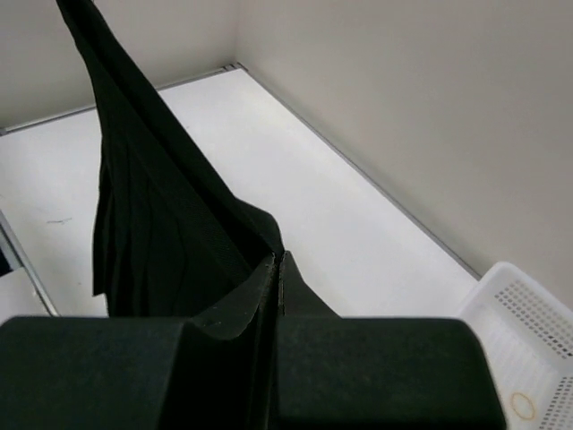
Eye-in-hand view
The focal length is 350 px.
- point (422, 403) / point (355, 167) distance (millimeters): 900
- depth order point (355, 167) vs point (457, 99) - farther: point (355, 167)
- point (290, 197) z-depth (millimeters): 800
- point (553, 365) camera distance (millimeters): 682
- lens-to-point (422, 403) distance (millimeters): 28
